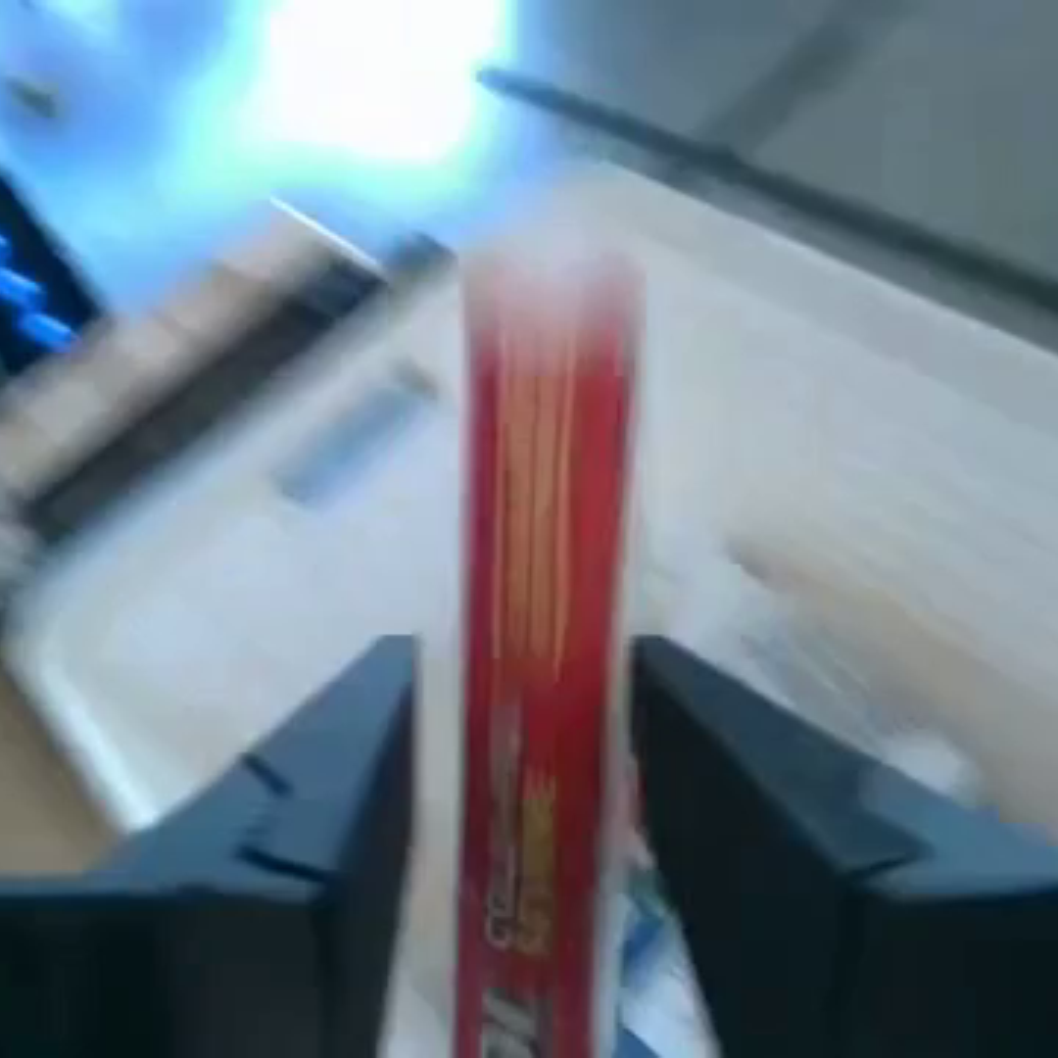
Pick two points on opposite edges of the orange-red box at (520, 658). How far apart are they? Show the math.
True size ~ 1.4 cm
Edges: (466, 658), (616, 660)
Size in pixels = sqrt((616 - 466)**2 + (660 - 658)**2) = 150 px
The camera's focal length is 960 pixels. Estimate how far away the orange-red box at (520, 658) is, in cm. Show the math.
Distance from the camera = focal length * true size / size in pixels = 960 * 1.4 / 150 = 9.0 cm
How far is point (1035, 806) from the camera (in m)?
0.41
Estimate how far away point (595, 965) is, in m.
0.10
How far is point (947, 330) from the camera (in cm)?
32.6
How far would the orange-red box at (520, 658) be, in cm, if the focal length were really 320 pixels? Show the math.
Distance from the camera = focal length * true size / size in pixels = 320 * 1.4 / 150 = 3.0 cm
